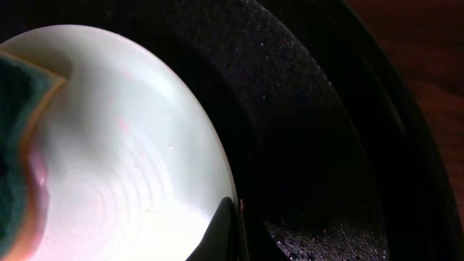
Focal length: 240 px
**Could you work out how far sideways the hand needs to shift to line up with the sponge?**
Roughly 11 cm to the left.

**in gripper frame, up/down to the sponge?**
That's 4 cm up, gripper frame.

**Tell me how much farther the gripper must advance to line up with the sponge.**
Roughly 5 cm.

